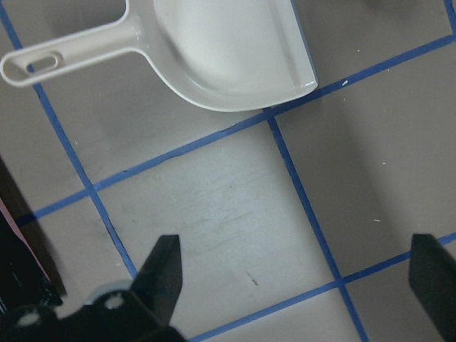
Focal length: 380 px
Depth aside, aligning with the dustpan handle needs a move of 21.2 cm to the left and 8.1 cm up.
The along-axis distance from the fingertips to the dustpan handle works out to 22.2 cm.
